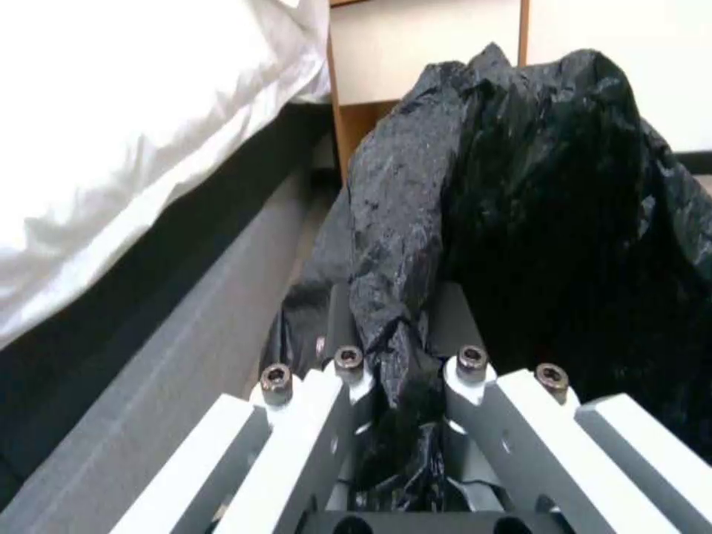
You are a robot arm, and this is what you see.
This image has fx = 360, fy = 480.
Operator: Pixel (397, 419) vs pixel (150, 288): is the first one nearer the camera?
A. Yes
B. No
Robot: A
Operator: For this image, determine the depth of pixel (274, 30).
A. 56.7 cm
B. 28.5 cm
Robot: A
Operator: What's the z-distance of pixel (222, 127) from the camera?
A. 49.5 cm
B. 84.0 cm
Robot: A
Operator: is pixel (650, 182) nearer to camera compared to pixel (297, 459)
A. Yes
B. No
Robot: B
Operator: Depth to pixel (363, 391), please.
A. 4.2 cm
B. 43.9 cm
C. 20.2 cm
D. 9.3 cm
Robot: D
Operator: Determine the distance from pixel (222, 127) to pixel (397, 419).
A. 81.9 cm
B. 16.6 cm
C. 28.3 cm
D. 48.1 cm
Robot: D
